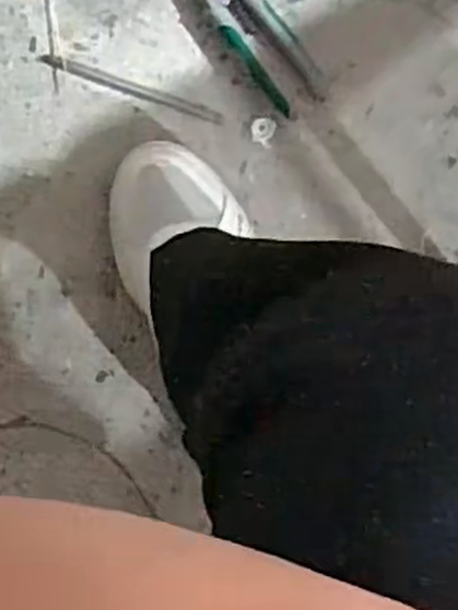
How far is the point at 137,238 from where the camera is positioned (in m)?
0.64

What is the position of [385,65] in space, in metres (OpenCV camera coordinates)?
(0.118, -0.185, 0.714)

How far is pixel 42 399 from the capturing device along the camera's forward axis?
26.32 inches

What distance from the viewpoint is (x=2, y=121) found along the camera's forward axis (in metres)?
0.66

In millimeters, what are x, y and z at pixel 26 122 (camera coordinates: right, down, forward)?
(-158, -140, 662)

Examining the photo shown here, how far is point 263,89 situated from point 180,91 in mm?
64

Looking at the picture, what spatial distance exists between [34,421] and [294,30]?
37.0 centimetres

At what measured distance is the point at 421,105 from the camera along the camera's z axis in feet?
2.37

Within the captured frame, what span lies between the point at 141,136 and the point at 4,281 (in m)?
0.16

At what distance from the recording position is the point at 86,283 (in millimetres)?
680

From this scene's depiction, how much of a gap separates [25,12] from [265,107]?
0.20m

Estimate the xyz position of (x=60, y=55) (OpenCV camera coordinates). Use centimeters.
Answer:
(-13.1, -19.1, 66.6)

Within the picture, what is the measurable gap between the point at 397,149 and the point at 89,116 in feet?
0.81

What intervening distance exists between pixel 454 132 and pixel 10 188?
0.36 meters

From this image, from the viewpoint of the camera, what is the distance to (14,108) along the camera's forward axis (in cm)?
66.0

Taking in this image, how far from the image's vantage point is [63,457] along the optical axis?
67.2cm

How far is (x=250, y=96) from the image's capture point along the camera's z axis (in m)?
0.70

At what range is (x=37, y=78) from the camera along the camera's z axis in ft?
2.17
